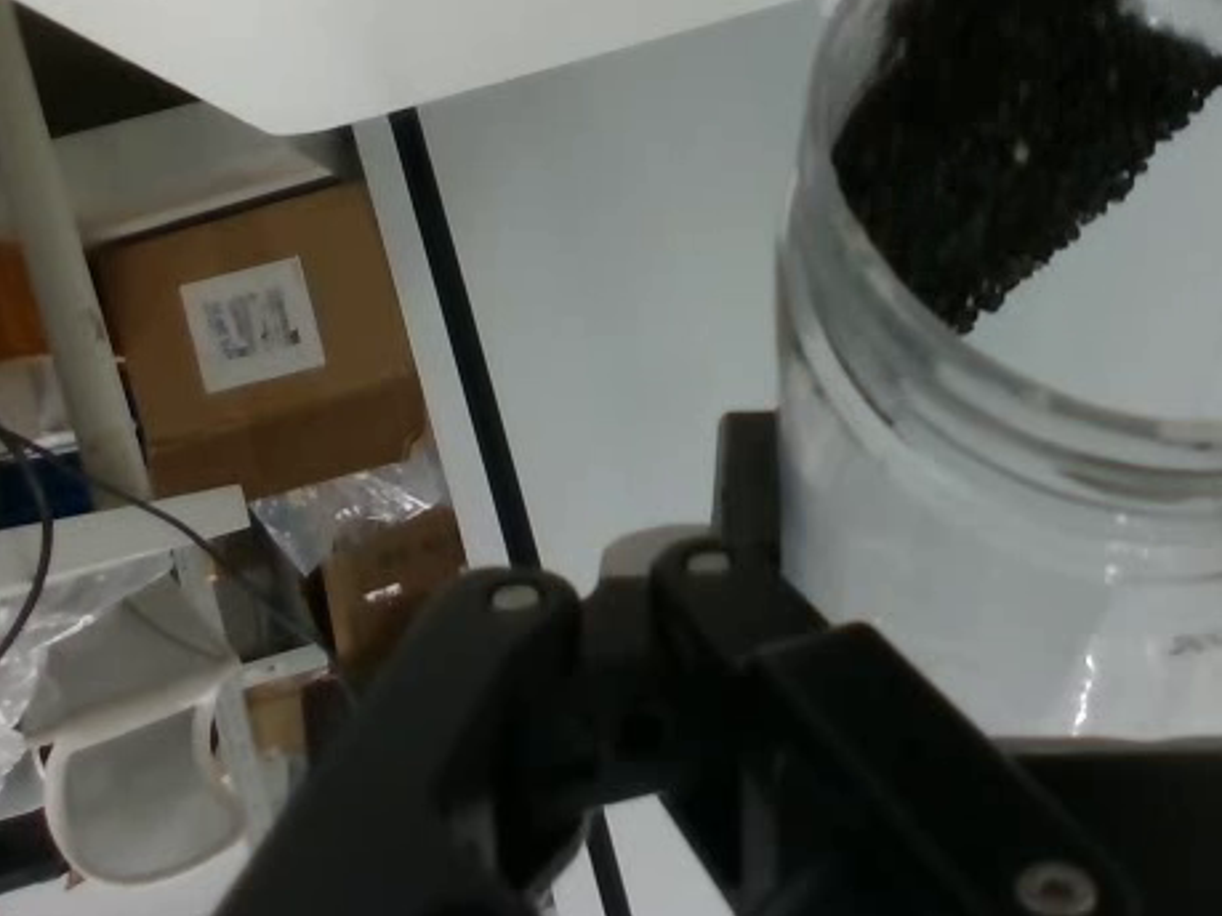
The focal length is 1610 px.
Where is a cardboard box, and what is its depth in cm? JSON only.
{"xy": [259, 320], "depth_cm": 133.5}
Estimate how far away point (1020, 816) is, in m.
0.098
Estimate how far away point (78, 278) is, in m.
1.139
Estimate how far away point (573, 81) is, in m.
1.037
